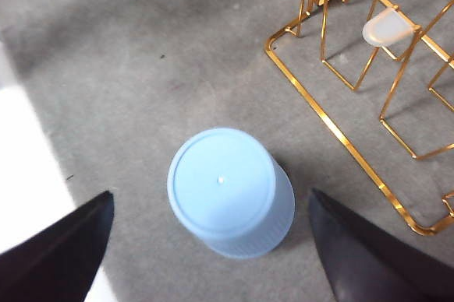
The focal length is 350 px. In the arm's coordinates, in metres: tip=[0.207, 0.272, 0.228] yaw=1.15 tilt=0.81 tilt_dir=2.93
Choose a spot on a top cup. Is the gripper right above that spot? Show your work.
Top cup: at (230, 188)
Spot straight below the gripper: (235, 222)
Offset right in the picture: about -0.002 m
Offset up in the picture: about 0.017 m
Picture right, in the arm's axes = (cos(yaw), sin(yaw)) = (cos(1.15), sin(1.15)) = (0.408, 0.913)
Picture up, in the arm's axes = (-sin(yaw), cos(yaw)) = (-0.913, 0.408)
Move = offset right * picture right + offset up * picture up = -0.002 * (0.408, 0.913) + 0.017 * (-0.913, 0.408) = (-0.016, 0.005) m
New position = tip + move = (0.207, 0.272) + (-0.016, 0.005) = (0.191, 0.277) m
Distance to move = sqrt((-0.016)^2 + 0.005^2) = 0.017 m
Lined up (within 0.02 m)? 0.017 < 0.02, so yes
